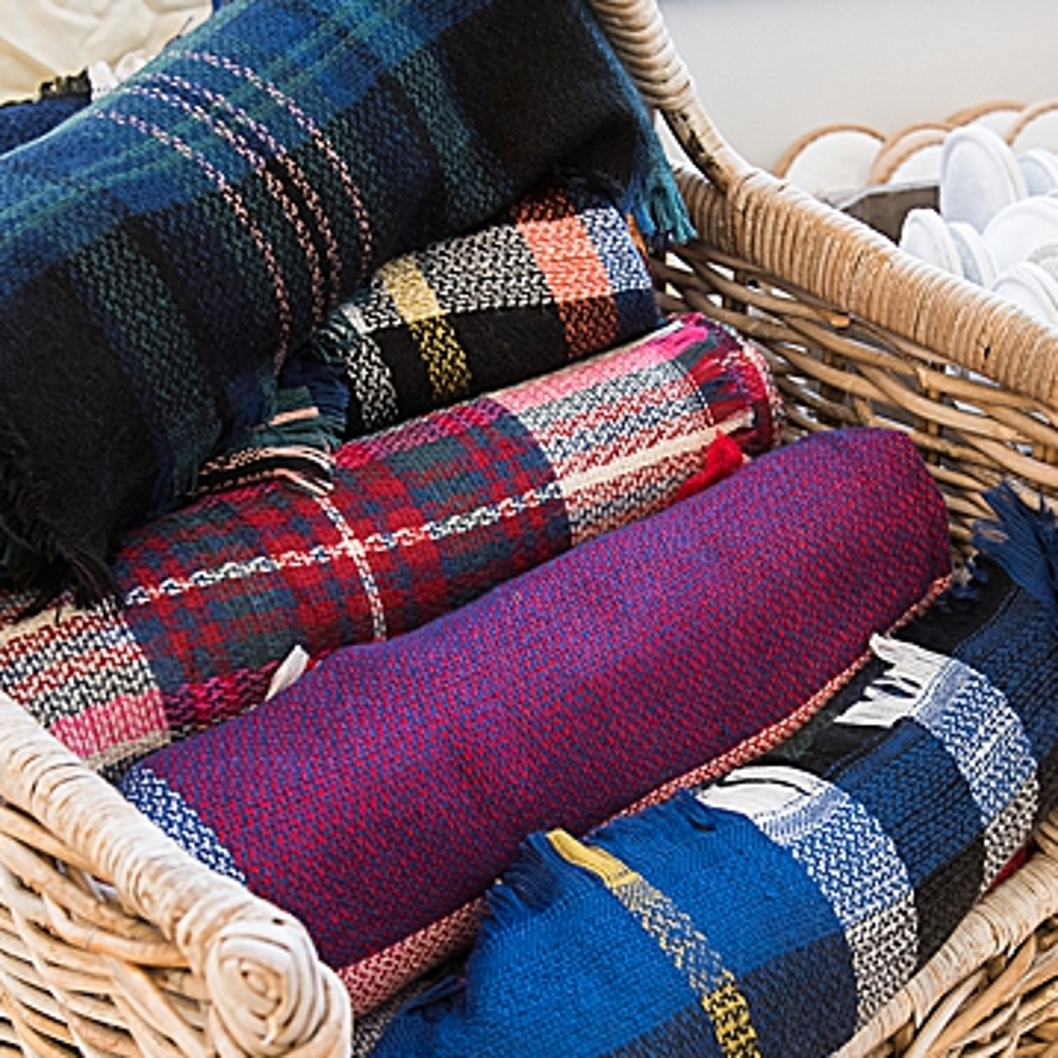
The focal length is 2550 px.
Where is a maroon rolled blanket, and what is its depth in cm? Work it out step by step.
Pixel: (552, 702)
Edge pixels: (228, 873), (941, 502)
Apparent size = √((941 − 228)² + (873 − 502)²) = 804 px
True size ≈ 33.5 cm
Distance = focal length × true size / apparent size = 2550 × 33.5 / 804 = 106.2 cm
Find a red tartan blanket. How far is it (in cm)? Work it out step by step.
Pixel: (366, 540)
Edge pixels: (13, 694), (761, 369)
Apparent size = √((761 − 13)² + (694 − 369)²) = 816 px
True size ≈ 35.4 cm
Distance = focal length × true size / apparent size = 2550 × 35.4 / 816 = 110.6 cm
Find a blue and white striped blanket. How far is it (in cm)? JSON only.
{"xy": [717, 941], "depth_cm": 100.5}
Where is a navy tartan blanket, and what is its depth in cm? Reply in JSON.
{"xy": [201, 240], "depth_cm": 105.5}
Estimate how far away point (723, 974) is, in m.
0.999
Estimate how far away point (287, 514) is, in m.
1.093
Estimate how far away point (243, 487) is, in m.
1.109
